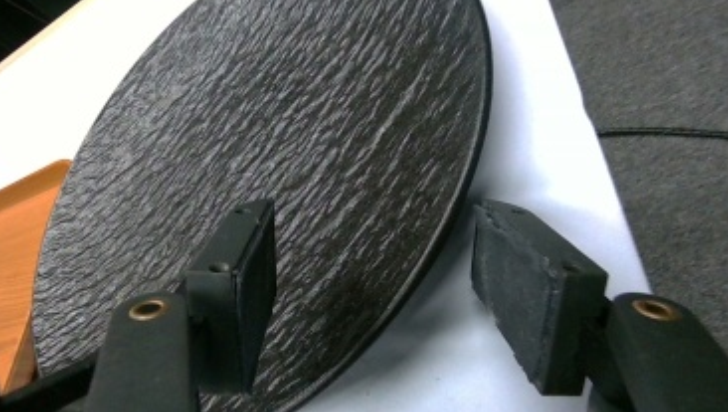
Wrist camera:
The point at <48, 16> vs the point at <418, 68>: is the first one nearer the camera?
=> no
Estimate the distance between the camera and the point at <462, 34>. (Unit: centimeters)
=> 12.5 centimeters
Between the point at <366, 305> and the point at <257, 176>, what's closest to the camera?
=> the point at <366, 305>
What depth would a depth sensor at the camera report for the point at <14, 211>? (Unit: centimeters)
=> 27.5 centimeters
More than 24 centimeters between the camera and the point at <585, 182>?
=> no
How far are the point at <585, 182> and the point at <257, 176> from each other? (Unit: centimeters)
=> 10.9 centimeters
